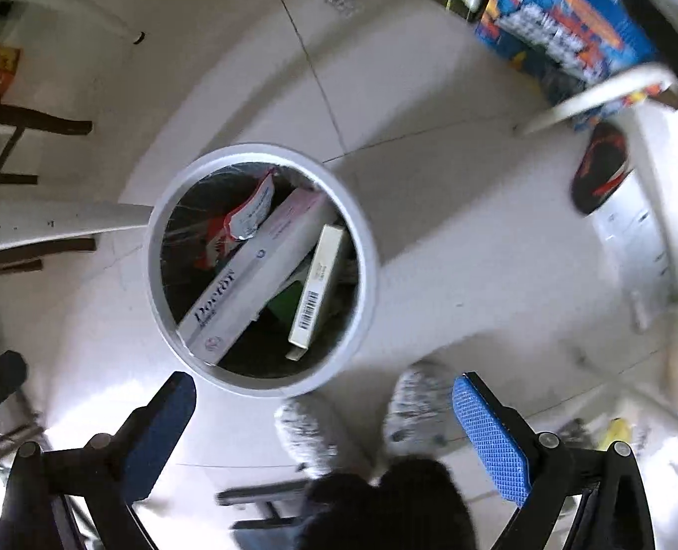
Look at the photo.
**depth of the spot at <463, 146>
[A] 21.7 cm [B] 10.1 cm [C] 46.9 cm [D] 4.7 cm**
C

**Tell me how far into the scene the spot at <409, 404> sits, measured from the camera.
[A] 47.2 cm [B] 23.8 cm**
A

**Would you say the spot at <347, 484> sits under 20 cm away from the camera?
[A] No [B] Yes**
A

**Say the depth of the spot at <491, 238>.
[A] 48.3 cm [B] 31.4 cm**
A

